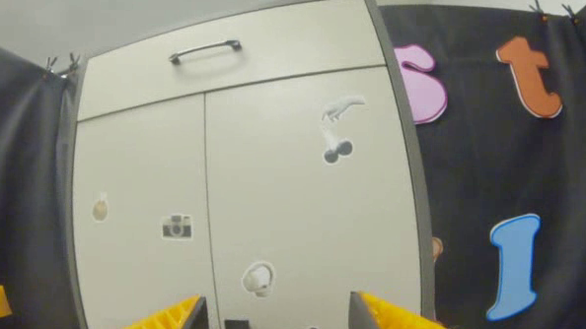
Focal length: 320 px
If I'm looking through this camera, how far away is the spot at pixel (256, 51)? [centimetres] No need to be exact. Leave out the unit.
43
Distance of the spot at pixel (55, 146) from the lens? [centimetres] No need to be exact. Leave out the unit.
68
distance the spot at pixel (38, 184) and the spot at pixel (55, 146)
[centimetres] No need to be exact. Leave out the unit.
15
What's the z-distance of the spot at pixel (38, 184) from the camera? [centimetres] No need to be exact. Leave out the unit.
59
Find which of the spot at pixel (175, 9) and the spot at pixel (443, 146) lies farther from the camera.
spot at pixel (175, 9)
does the camera sit more than 80 centimetres from the spot at pixel (152, 94)
Answer yes or no.
No
Estimate how far from the lens the spot at pixel (65, 320) is. [centimetres] No need to be exact. Leave out the unit.
54
